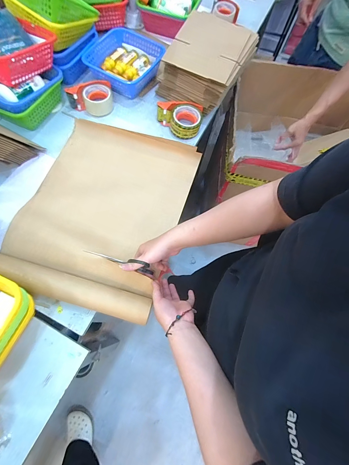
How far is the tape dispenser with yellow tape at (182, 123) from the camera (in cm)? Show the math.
Opposite edges: (156, 118), (202, 118)
Real size ≈ 14.7 cm
Size in pixels = 202 − 156 = 46 px
Focal length ≈ 230 px
Distance from the camera = focal length × real size / size in pixels = 230 × 14.7 / 46 = 73.5 cm
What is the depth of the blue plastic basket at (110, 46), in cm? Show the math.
Opposite edges: (96, 41), (149, 82)
Real size ≈ 24.0 cm
Size in pixels = √((149 − 96)² + (82 − 41)²) = 67 px
Distance from the camera = focal length × real size / size in pixels = 230 × 24.0 / 67 = 82.4 cm
